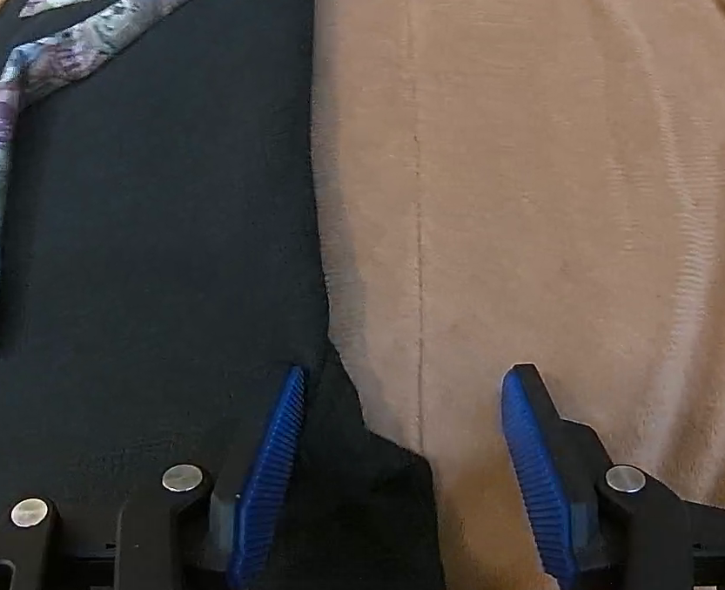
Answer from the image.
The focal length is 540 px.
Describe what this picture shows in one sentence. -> A gripper with two fingers is held over a dark piece of fabric lying next to a tan, soft-looking fabric, with a strip of patterned cloth at the upper left.
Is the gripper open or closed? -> The gripper is open.
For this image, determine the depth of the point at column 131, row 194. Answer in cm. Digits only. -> 14.7
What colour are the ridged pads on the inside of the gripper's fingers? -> Blue
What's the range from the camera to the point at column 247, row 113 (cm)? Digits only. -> 14.7
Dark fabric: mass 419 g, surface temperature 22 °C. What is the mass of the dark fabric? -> 419 g
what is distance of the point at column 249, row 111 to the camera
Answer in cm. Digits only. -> 14.7
